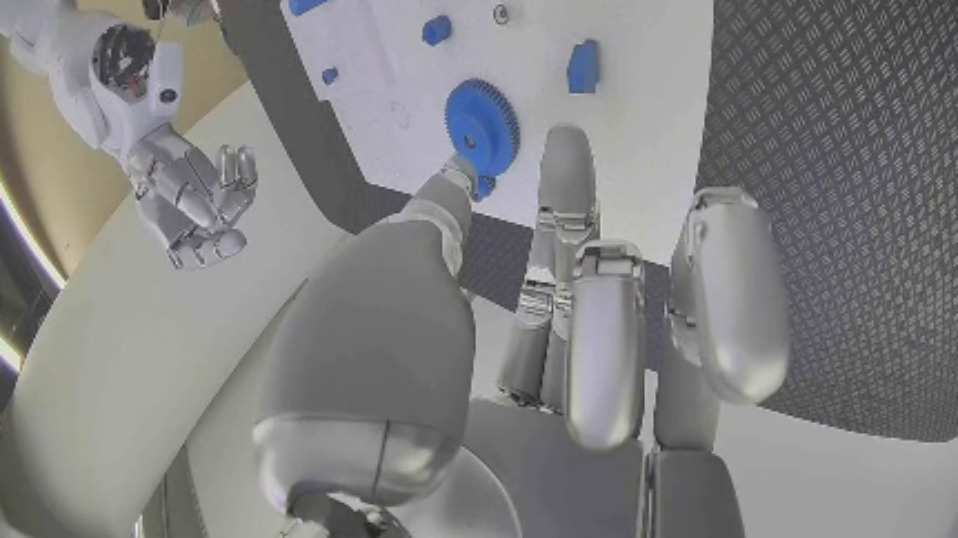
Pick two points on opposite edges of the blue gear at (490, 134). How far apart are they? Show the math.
Real size ≈ 5.9 cm
Edges: (451, 92), (513, 159)
Size in pixels = √((513 - 451)² + (159 - 92)²) = 91 px
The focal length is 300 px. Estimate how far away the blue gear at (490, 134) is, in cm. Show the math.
Depth = focal length × real size / size in pixels = 300 × 5.9 / 91 = 19.5 cm
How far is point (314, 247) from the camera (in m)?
1.389
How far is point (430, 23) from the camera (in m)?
0.178
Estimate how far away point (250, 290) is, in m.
1.108
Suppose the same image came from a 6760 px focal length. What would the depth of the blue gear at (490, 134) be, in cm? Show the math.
Depth = focal length × real size / size in pixels = 6760 × 5.9 / 91 = 438.3 cm
